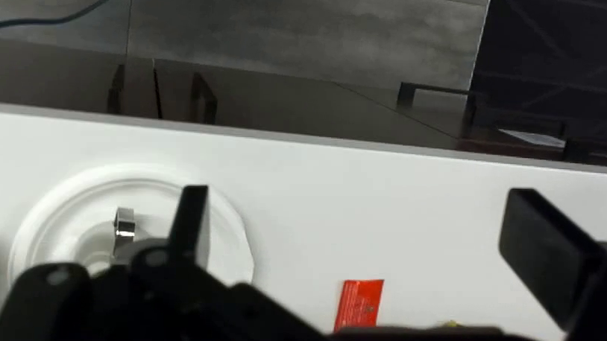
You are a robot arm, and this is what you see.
The spot at pixel column 349, row 46 is how far from the camera?
Options: 5263mm | 2717mm | 1403mm | 10192mm
1403mm
what is distance of the spot at pixel column 456, row 269 to the camera
Options: 308mm | 438mm | 622mm
622mm
Can you tell how far the spot at pixel column 40, row 178 is from the camera?
Options: 764mm | 1998mm | 473mm | 1236mm
473mm
